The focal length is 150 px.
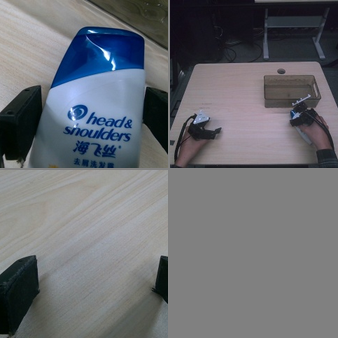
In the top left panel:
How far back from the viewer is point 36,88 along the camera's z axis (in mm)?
83

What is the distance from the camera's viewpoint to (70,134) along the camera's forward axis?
6.3cm

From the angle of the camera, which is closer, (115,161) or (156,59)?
(115,161)

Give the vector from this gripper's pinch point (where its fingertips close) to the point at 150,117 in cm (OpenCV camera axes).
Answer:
(3.4, 1.3, -2.5)

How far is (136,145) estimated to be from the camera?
0.065 metres

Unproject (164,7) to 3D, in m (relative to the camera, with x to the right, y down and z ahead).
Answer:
(0.045, -0.043, 0.086)

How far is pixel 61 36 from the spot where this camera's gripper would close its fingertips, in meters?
0.047

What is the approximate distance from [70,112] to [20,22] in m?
0.085

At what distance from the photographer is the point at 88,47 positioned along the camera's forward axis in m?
0.070

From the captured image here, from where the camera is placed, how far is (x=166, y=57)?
119 millimetres

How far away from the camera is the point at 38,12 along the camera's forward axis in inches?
4.45

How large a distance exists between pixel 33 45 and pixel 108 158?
0.089 m

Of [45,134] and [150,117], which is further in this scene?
[150,117]

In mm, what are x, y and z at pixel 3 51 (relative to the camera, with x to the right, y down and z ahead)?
(-58, -24, 107)

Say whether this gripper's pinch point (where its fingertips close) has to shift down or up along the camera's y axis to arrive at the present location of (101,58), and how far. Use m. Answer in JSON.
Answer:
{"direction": "up", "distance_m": 0.018}

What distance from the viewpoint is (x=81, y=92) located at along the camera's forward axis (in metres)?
0.066

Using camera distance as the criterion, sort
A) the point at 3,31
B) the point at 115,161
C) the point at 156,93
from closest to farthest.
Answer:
the point at 115,161 < the point at 156,93 < the point at 3,31

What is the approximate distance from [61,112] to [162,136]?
52mm

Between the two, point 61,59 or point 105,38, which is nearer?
point 105,38

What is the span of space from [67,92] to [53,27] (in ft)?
0.218

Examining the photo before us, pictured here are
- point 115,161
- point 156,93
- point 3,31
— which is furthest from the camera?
point 3,31

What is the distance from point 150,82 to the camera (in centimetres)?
11.6

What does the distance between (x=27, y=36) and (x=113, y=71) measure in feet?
0.248

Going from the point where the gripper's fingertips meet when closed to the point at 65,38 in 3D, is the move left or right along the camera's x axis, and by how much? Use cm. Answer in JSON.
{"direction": "left", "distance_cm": 1.8}

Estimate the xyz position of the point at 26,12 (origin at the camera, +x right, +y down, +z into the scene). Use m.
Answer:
(-0.043, -0.053, 0.112)

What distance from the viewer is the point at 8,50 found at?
0.354 ft

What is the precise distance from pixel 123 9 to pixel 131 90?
2.59 inches
